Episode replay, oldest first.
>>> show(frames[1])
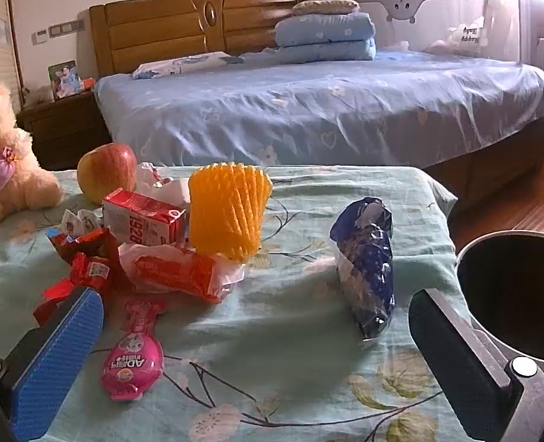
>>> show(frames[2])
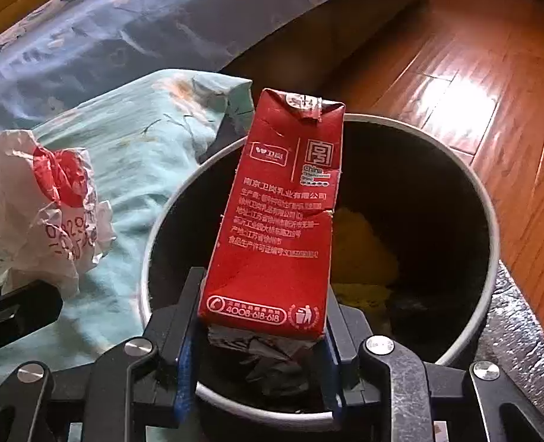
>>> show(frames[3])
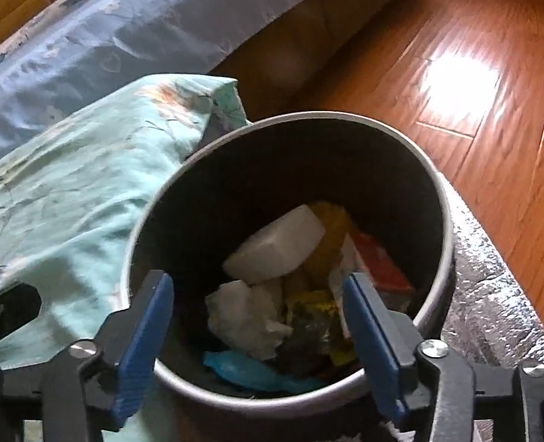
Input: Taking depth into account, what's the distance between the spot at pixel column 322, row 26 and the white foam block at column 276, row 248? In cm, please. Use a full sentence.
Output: The vector from the spot at pixel column 322, row 26 to the white foam block at column 276, row 248 has a length of 89.0 cm.
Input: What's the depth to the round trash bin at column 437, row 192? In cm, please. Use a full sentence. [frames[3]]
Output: The z-distance from the camera to the round trash bin at column 437, row 192 is 18.0 cm.
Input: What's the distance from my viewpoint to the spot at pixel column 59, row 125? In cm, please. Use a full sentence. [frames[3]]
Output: Seen from the camera, the spot at pixel column 59, row 125 lies at a depth of 38.0 cm.
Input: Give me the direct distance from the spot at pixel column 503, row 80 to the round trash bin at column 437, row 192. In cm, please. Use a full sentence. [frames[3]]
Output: A string stretched from the spot at pixel column 503, row 80 to the round trash bin at column 437, row 192 would measure 91.8 cm.
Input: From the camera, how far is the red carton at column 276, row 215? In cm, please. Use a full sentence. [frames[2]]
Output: The red carton at column 276, row 215 sits 10.1 cm from the camera.
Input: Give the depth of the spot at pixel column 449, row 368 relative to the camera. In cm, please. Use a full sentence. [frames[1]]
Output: As far as I can tell, the spot at pixel column 449, row 368 is 8.0 cm from the camera.
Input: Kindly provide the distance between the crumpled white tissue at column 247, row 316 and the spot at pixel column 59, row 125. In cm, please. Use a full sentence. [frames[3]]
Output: distance from the crumpled white tissue at column 247, row 316 to the spot at pixel column 59, row 125 is roughly 32.4 cm
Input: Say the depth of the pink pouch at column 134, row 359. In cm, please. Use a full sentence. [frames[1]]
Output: From where the picture was taken, the pink pouch at column 134, row 359 is about 21.7 cm away.
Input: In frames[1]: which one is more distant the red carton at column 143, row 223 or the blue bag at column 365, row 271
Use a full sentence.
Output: Seen from the camera, of the red carton at column 143, row 223 and the blue bag at column 365, row 271 the further one is the red carton.
